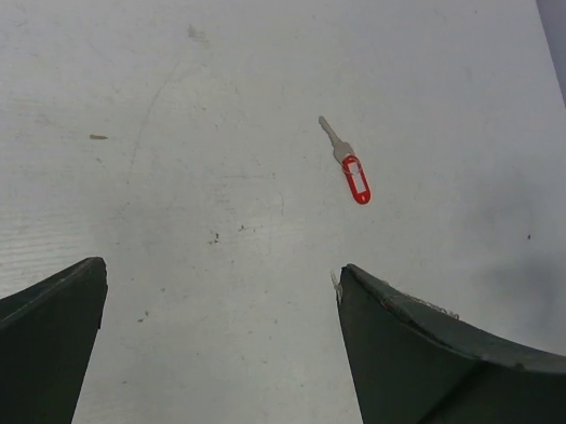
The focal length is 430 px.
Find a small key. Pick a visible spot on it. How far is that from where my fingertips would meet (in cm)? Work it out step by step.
Where the fingertips would meet: at (220, 270), depth ≈ 14.9 cm
Small key: at (342, 151), depth ≈ 40.8 cm
Ahead = object depth - fingertip depth = 40.8 - 14.9 = 25.9 cm
Right of the fingertips ≈ 10.9 cm
Down from the fingertips ≈ -8.5 cm
Total distance = √(ahead² + right² + down²) = √(25.9² + 10.9² + (-8.5)²) = 29.4 cm
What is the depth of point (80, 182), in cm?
28.8
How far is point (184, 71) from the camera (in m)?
0.345
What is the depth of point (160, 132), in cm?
32.4
